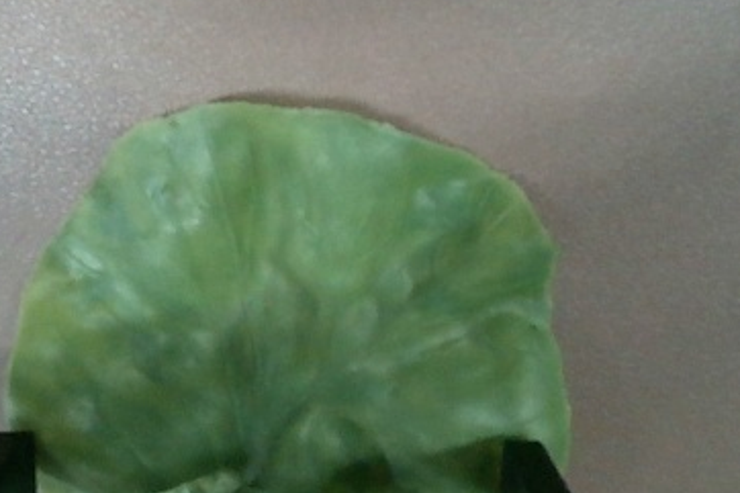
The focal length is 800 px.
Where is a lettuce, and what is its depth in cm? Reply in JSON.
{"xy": [291, 397], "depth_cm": 14.8}
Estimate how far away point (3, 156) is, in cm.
14.6
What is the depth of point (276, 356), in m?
0.147
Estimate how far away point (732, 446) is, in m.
0.155
